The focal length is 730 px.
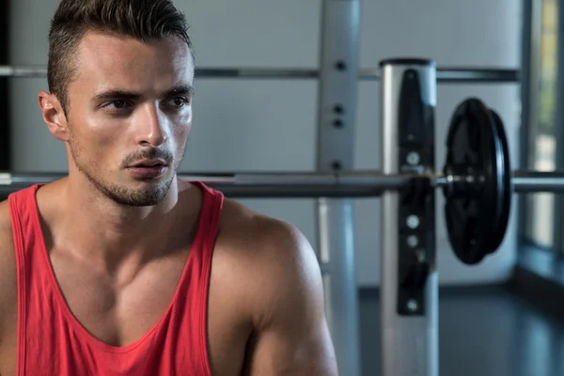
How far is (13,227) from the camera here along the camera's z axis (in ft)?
3.94

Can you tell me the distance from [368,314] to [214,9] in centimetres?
172

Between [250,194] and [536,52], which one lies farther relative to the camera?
[536,52]

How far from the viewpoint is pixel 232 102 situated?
379 centimetres

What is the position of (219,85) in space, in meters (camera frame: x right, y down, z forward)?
(-0.32, -0.53, 3.78)

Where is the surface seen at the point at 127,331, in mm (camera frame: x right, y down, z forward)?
(-250, 232, 1183)

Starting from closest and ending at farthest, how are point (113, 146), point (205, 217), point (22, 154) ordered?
point (113, 146) < point (205, 217) < point (22, 154)

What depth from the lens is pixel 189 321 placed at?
1.17 metres

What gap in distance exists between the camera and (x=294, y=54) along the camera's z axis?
3809mm

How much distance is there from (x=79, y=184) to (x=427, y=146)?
0.68m

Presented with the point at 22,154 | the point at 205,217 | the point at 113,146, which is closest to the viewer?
the point at 113,146

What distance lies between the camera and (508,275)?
13.4ft

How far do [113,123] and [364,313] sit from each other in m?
2.72

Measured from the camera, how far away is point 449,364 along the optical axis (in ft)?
9.44

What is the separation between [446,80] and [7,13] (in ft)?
8.54

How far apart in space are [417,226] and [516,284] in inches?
111

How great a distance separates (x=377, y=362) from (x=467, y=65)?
1.81 metres

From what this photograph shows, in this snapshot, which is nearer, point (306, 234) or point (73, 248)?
point (73, 248)

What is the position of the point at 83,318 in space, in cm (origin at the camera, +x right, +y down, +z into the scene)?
(-32, 21, 118)

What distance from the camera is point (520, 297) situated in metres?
3.88

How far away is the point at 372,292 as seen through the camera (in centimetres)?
396

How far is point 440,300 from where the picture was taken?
12.6 feet

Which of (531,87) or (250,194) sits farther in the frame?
(531,87)
